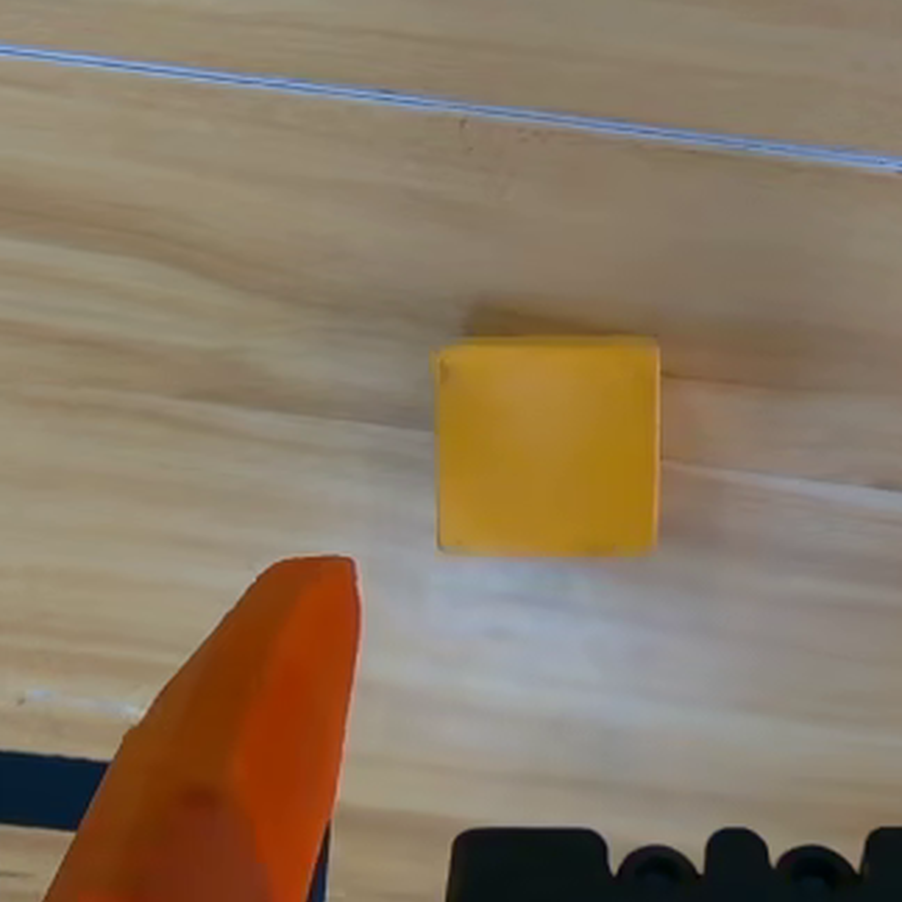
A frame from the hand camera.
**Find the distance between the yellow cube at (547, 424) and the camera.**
19.5 centimeters or so.

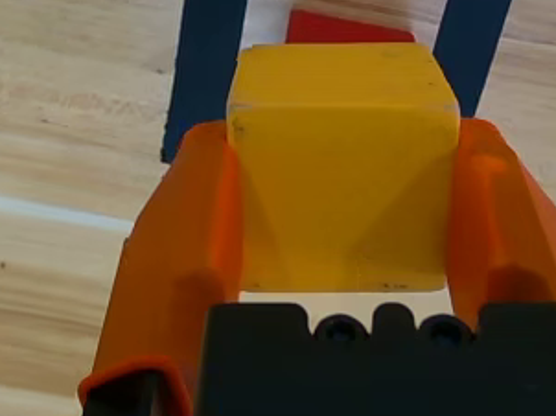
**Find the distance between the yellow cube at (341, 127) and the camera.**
12.8 centimeters or so.

